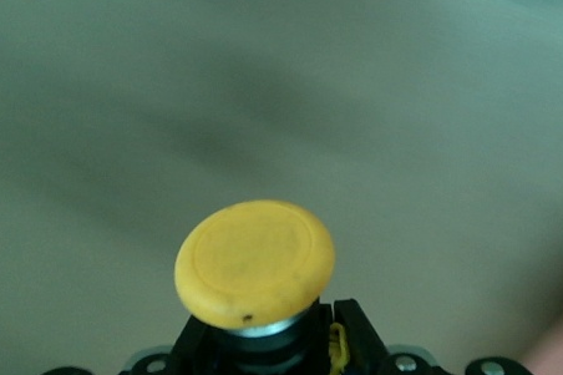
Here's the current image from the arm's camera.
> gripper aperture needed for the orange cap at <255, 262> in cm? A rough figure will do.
4
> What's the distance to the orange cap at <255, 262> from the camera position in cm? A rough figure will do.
13
